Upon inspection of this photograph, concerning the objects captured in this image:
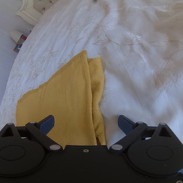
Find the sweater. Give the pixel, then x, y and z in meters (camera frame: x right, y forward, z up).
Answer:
(68, 98), at (-0.047, 0.213, -0.015)

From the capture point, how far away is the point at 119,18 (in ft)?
0.71

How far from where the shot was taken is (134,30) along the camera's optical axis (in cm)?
17.7

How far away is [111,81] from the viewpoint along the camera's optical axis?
18.0 centimetres

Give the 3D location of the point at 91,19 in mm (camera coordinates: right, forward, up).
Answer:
(1, 296, 244)

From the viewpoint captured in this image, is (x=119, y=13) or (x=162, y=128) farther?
(x=119, y=13)

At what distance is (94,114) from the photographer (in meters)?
0.16

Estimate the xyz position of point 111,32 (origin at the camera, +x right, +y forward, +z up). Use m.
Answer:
(0.048, 0.212, 0.138)

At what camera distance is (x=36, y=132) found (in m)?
0.07

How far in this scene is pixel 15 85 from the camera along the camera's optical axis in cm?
54.4

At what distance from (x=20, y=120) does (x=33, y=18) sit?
1628 millimetres

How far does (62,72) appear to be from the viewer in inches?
10.16

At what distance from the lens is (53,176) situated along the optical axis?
0.110 ft

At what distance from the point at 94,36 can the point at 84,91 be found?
0.15 m

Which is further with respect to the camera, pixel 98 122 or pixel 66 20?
pixel 66 20

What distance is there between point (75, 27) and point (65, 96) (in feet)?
0.87

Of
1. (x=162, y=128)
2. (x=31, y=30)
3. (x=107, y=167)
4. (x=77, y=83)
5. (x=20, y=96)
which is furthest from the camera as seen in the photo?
(x=31, y=30)

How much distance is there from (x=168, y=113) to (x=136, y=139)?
81mm
